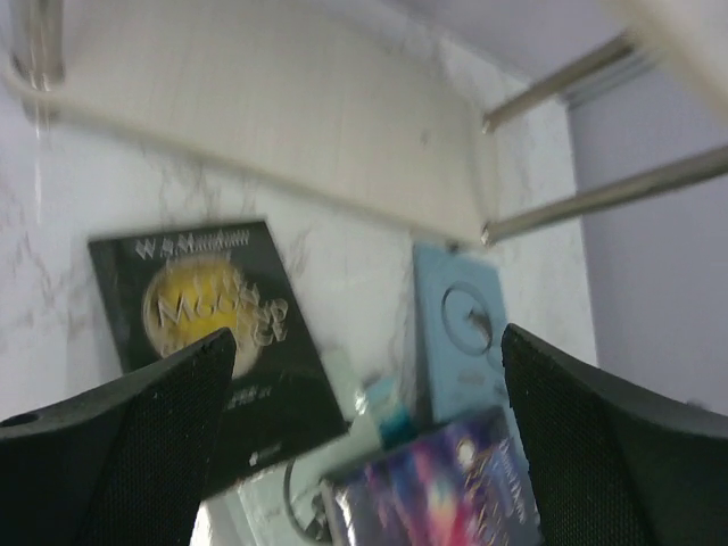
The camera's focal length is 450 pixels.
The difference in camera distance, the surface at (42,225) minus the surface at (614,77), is -18.3 in.
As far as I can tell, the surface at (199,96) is 14.4 in from the camera.
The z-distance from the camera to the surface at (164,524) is 4.0 in.
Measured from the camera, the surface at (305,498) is 14.9 in away.
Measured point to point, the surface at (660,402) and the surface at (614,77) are 35.9 in apart.
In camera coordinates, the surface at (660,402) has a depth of 3.3 in.
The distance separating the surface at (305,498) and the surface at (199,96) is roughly 13.8 in.
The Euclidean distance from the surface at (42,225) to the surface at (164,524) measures 13.1 in.
